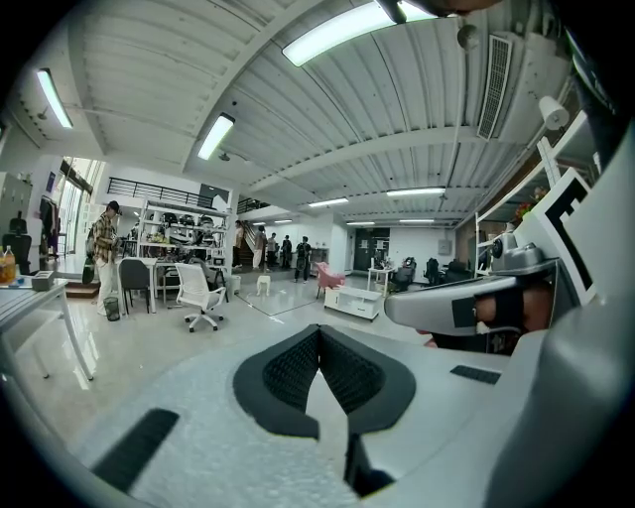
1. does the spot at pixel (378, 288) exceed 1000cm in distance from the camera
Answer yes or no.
No
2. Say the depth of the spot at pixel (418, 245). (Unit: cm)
The spot at pixel (418, 245) sits 534.4cm from the camera.
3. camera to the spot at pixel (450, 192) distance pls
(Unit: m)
From where the picture was taken, the spot at pixel (450, 192) is about 2.837m away.
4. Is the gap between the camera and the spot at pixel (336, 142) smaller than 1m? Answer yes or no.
No
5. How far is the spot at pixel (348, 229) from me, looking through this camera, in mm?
The range from the camera to the spot at pixel (348, 229) is 6328mm.
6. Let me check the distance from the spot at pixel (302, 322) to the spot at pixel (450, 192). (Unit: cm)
Straight-line distance, the spot at pixel (302, 322) to the spot at pixel (450, 192): 444.9cm.
